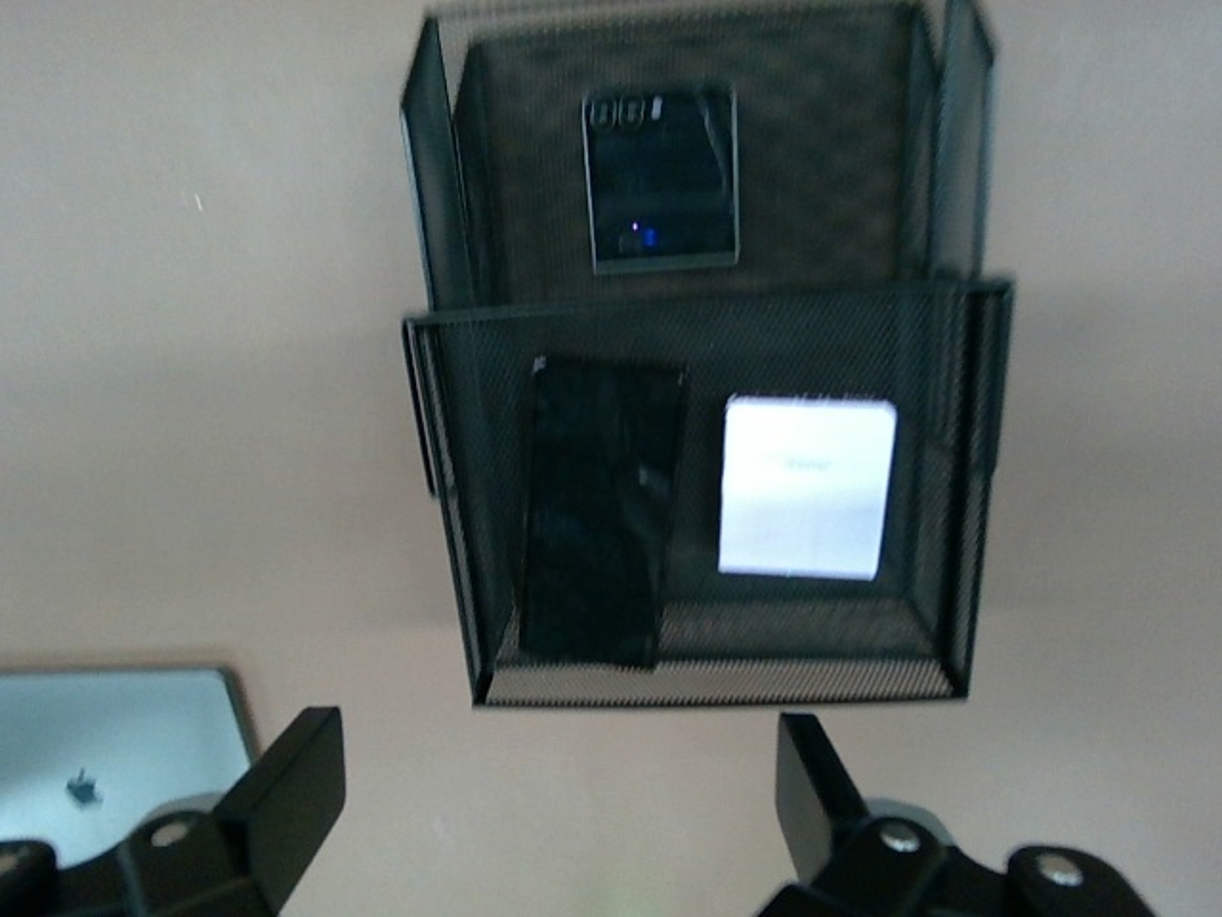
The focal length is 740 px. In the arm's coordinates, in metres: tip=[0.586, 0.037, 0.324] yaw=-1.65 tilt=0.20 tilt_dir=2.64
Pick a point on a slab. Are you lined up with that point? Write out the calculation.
Slab: at (598, 509)
Going straight down, the gripper lands at: (622, 466)
Offset right in the picture ≈ -0.011 m
Offset up in the picture ≈ -0.021 m
Picture right, in the arm's axes = (cos(yaw), sin(yaw)) = (cos(-1.65), sin(-1.65)) = (-0.079, -0.997)
Picture up, in the arm's axes = (-sin(yaw), cos(yaw)) = (0.997, -0.079)
Move = offset right × picture right + offset up × picture up = -0.011 × (-0.079, -0.997) + (-0.021) × (0.997, -0.079) = (-0.020, 0.013) m
Goal = tip + move = (0.586, 0.037) + (-0.020, 0.013) = (0.566, 0.050) m
Distance to move = √((-0.020)² + 0.013²) = 0.024 m
Lined up (within 0.02 m)? 0.024 ≥ 0.02, so no
